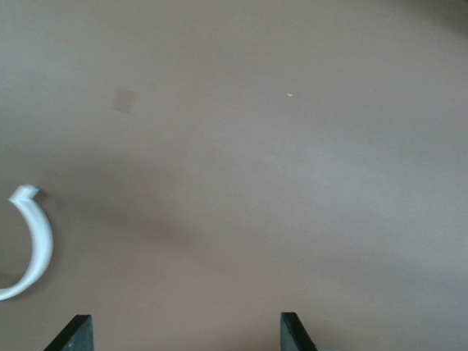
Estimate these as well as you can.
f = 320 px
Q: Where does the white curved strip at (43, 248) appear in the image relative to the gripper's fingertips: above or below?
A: In the image, the white curved strip at (43, 248) is above the gripper's fingertips.
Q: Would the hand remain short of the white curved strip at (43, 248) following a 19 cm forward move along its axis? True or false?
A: true
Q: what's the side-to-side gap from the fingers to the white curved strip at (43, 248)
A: 21 cm left, roughly.
